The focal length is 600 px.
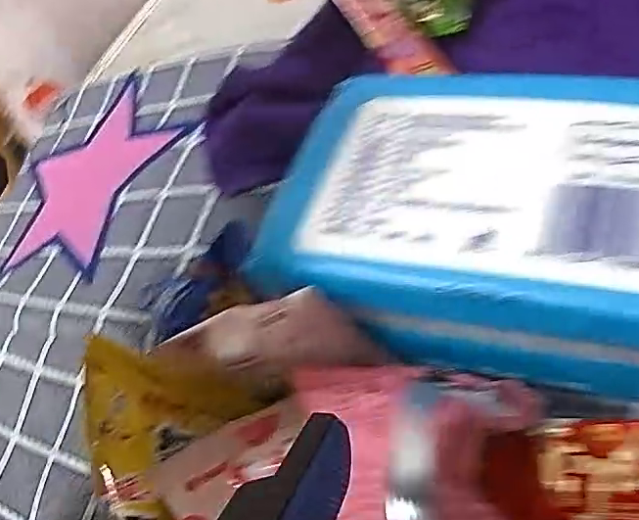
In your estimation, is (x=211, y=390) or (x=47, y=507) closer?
(x=211, y=390)

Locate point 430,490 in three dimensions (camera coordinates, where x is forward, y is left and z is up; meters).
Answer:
(0.125, -0.022, -0.051)

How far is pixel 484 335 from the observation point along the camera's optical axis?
16.5 cm

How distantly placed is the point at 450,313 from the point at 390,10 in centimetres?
20.0

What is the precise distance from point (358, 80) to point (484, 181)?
0.256 ft

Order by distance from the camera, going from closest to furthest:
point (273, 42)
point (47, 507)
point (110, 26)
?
point (47, 507) → point (273, 42) → point (110, 26)

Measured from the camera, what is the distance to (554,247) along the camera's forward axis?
0.475 ft

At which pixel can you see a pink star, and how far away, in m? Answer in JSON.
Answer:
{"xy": [93, 183], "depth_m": 0.394}

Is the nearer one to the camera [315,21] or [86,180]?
[315,21]

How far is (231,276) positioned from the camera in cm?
25.9

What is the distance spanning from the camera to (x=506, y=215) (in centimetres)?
15.6

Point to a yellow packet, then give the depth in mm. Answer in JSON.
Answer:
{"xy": [147, 428], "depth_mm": 191}

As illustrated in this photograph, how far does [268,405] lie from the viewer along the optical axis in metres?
0.204

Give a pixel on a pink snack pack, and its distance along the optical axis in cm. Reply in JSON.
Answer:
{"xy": [440, 516], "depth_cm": 12.4}

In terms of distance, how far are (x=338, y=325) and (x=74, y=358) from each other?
0.180m

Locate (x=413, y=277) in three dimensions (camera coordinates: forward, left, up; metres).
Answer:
(0.161, -0.025, -0.005)

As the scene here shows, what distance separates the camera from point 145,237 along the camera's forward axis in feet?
1.077

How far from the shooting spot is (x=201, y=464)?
0.634 ft

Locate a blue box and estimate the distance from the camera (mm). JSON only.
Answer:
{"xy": [528, 212], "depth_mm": 153}

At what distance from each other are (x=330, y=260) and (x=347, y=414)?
4.5cm

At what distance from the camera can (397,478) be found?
13.0 centimetres

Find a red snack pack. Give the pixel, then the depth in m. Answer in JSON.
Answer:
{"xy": [607, 487], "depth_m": 0.136}
